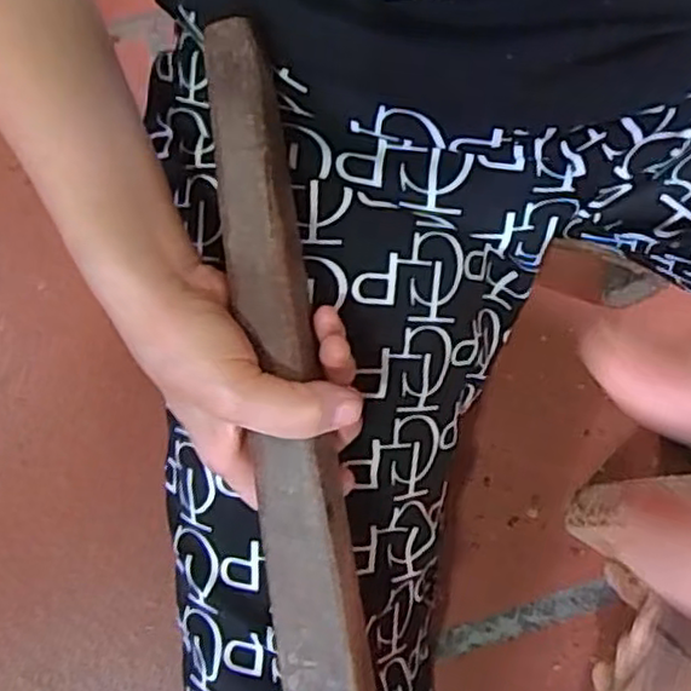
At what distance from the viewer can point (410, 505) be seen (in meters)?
0.392

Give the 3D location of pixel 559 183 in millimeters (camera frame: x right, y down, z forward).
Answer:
(94, -71, 351)

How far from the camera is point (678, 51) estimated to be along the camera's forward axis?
0.938ft

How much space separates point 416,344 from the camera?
1.250ft

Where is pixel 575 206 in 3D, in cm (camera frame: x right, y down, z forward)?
(10.6, -6.4, 36.8)

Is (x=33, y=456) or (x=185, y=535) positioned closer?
(x=185, y=535)

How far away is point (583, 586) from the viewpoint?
0.542 meters

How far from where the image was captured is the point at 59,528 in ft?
1.746

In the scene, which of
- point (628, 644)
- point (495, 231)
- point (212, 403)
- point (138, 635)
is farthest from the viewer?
point (138, 635)

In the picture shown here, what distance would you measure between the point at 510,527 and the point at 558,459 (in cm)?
6.0

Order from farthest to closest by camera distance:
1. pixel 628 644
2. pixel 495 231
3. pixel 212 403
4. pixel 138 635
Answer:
pixel 138 635
pixel 628 644
pixel 495 231
pixel 212 403

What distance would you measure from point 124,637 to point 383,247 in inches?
13.47

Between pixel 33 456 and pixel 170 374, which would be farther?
pixel 33 456

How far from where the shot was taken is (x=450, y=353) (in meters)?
0.395

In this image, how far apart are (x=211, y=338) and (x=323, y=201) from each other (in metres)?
0.098

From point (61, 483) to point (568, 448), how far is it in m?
0.365

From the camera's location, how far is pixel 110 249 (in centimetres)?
30.8

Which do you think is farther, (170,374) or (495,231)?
(495,231)

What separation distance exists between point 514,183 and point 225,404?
0.165 meters

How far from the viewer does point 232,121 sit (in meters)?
0.323

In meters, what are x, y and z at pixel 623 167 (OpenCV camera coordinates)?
(0.120, -0.077, 0.346)

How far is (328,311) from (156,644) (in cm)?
32.0

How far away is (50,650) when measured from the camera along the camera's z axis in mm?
510
